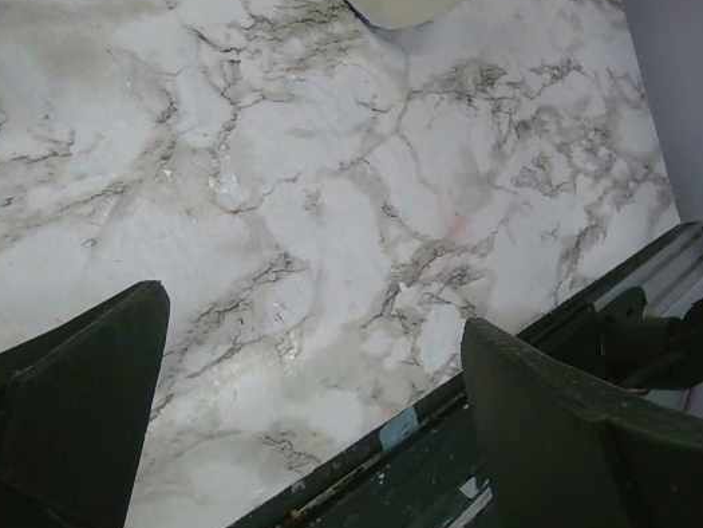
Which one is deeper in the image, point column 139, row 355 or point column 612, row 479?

I think point column 139, row 355.

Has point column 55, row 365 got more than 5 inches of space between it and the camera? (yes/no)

No.

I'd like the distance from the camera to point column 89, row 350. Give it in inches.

I'd say 4.1 inches.

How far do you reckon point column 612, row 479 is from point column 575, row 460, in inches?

approx 0.4 inches

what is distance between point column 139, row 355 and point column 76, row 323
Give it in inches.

My estimate is 0.8 inches.

